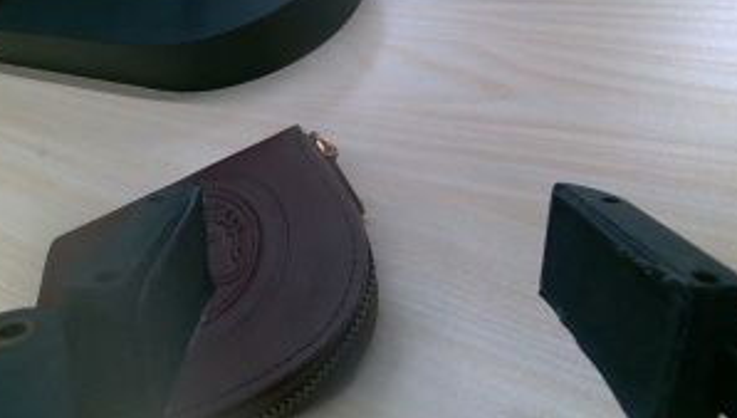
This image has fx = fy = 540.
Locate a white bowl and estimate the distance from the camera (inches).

No white bowl in view.

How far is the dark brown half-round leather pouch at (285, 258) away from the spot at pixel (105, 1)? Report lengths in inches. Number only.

10.8

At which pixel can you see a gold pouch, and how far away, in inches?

Gold pouch not visible.

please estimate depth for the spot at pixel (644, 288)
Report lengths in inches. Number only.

2.9

